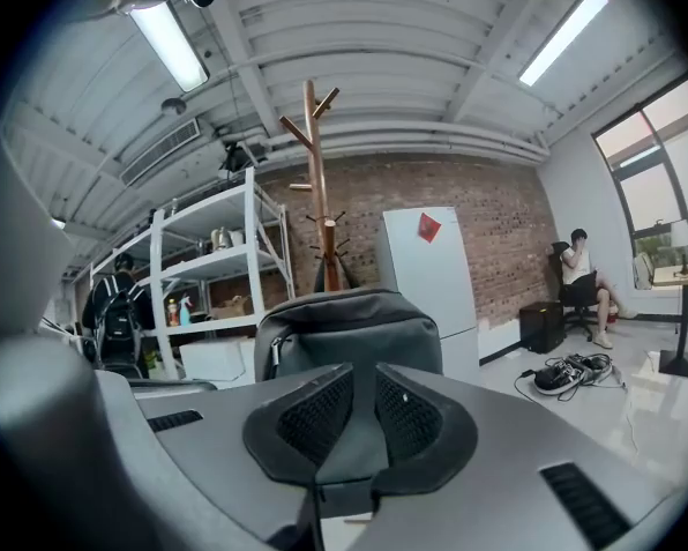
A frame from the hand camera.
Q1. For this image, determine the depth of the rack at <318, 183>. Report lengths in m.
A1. 0.34

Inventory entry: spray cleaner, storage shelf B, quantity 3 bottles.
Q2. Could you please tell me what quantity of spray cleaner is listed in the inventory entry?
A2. The inventory entry lists 3 bottles of spray cleaner.

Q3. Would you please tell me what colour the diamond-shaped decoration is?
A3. The diamond-shaped decoration is red.

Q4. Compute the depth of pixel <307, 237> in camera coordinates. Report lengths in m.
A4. 1.64

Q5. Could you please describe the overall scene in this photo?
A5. This is a wide, fisheye view of an indoor room with a brick wall, a beamed ceiling and bright strip lights. A dark bag sits just beyond the gripper, with shelving, a wooden coat stand and a refrigerator behind it. A person is seated near the window on the right, and some cables lie on the floor.

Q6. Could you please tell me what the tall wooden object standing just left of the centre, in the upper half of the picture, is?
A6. A wooden coat stand.

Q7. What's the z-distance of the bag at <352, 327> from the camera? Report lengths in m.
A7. 0.23

